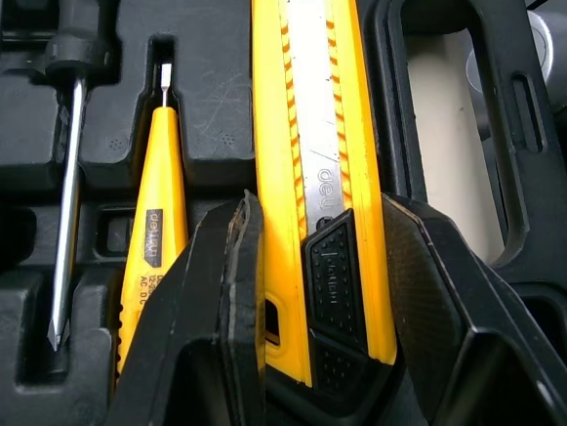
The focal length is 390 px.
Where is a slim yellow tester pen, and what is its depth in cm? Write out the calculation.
Location: (151, 239)
Endpoints: (134, 216), (186, 225)
Size in the image = sqrt((186 - 134)**2 + (225 - 216)**2) = 53 px
Actual size ~ 1.4 cm
Depth = focal length * actual size / size in the image = 390 * 1.4 / 53 = 10.3 cm
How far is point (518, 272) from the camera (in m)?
0.11
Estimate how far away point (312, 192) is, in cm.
9.7
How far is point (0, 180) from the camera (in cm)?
10.9
